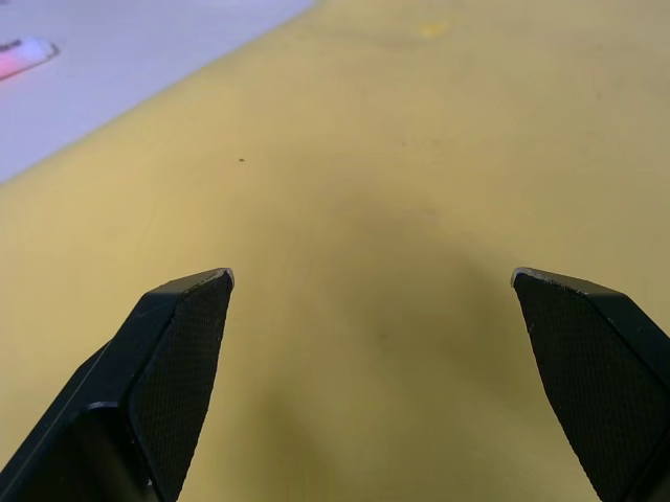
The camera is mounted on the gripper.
Query: Estimate the real-world distance between pixel <130, 341> and pixel <129, 318>. Roughly is fine.
Result: 6 mm.
Query: Pixel <612, 478> vs pixel <198, 277>: is the first one nearer the camera?
1: Yes
2: No
Result: 1
Query: Looking at this photo, would you say pixel <129, 318> is nearer to the camera than pixel <369, 350>?
1: No
2: Yes
Result: 2
